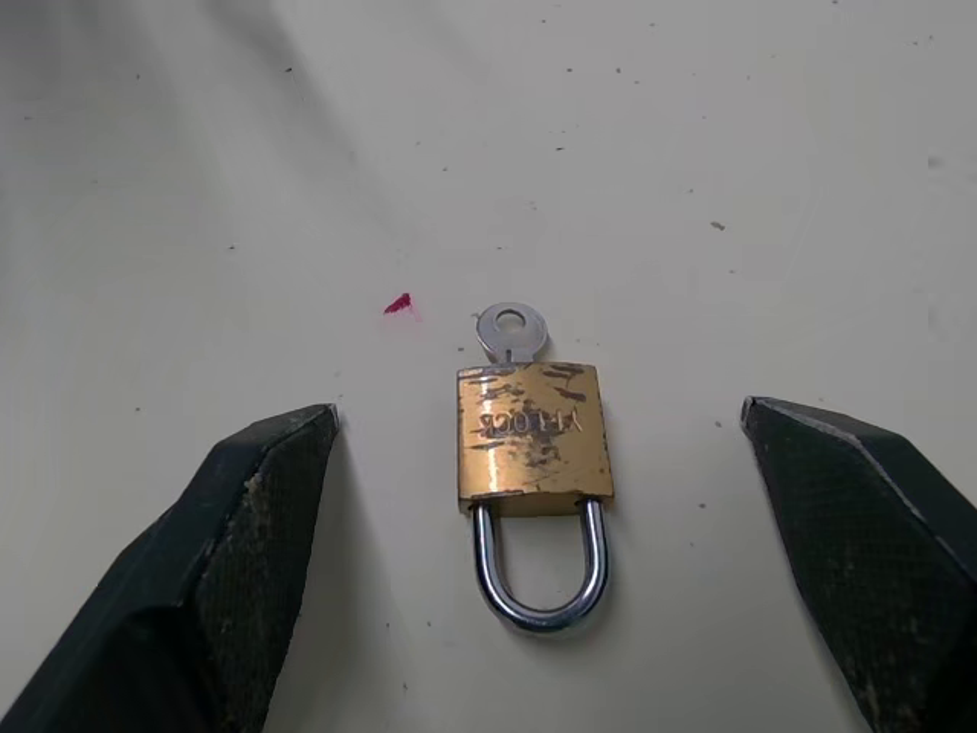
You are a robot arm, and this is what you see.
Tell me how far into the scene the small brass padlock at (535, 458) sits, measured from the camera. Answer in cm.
9.3 cm

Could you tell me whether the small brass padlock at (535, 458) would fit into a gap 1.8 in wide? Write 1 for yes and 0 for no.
1

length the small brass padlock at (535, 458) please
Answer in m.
0.057 m

